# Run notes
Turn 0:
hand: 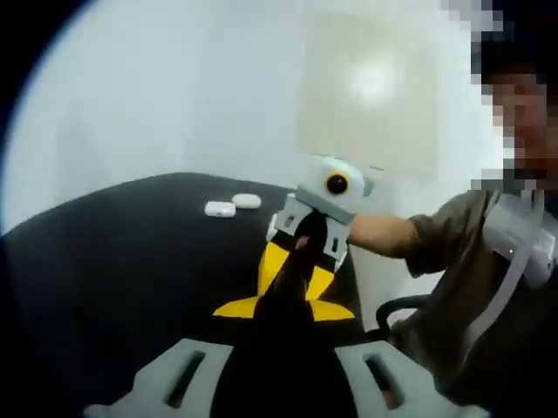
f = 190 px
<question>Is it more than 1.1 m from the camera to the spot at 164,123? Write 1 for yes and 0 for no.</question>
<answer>0</answer>
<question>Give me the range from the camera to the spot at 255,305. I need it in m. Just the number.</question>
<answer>0.099</answer>
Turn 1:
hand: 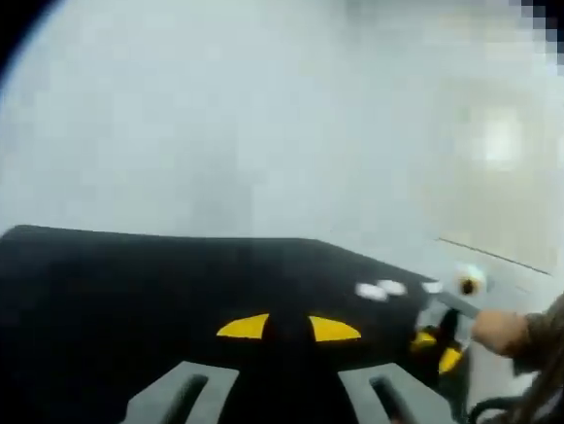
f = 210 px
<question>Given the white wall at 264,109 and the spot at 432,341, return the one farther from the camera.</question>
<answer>white wall at 264,109</answer>
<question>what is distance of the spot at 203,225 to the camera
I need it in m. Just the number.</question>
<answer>0.599</answer>
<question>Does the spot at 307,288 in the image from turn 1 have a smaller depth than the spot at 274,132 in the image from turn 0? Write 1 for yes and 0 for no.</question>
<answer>1</answer>
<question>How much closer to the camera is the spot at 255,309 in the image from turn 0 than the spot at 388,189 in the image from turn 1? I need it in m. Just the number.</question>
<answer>0.667</answer>
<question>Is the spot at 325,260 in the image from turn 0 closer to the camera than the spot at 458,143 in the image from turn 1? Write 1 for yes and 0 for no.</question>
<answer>1</answer>
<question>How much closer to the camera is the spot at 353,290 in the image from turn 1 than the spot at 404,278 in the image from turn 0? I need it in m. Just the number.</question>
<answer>0.320</answer>
